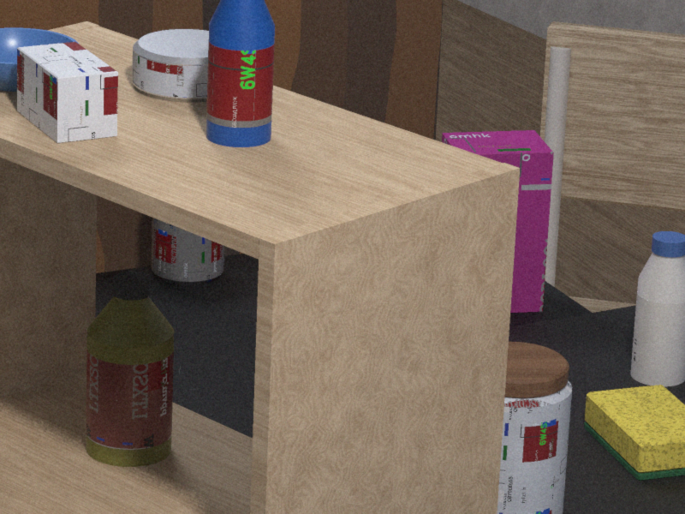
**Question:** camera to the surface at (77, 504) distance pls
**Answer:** 2.26 meters.

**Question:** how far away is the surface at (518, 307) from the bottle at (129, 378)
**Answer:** 0.53 meters.

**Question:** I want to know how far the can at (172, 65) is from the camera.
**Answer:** 2.22 meters.

